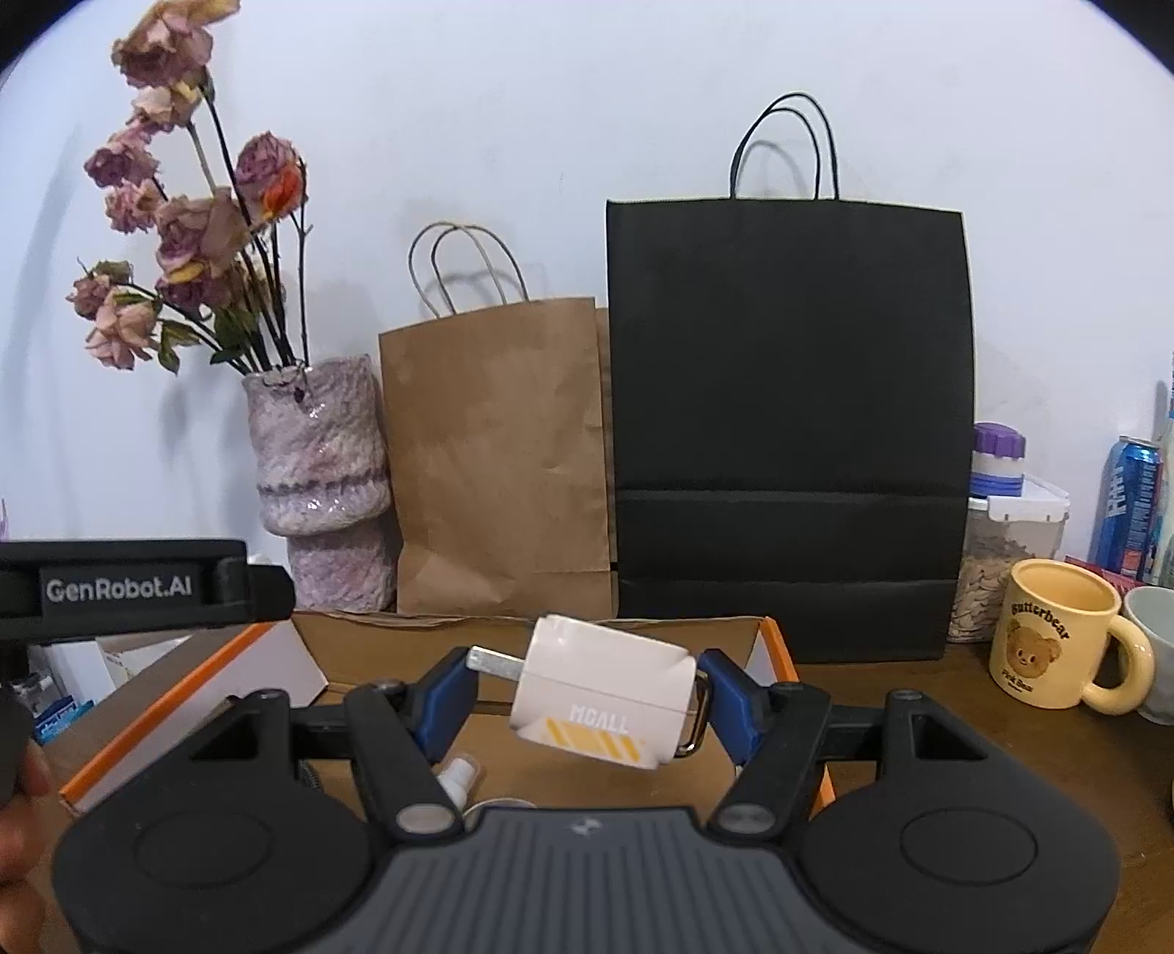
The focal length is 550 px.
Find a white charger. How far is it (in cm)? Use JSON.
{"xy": [605, 693], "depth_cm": 11.9}
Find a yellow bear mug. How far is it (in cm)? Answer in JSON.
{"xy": [1049, 627], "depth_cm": 25.6}
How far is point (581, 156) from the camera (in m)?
0.395
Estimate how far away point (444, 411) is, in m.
0.440
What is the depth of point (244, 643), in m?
0.298
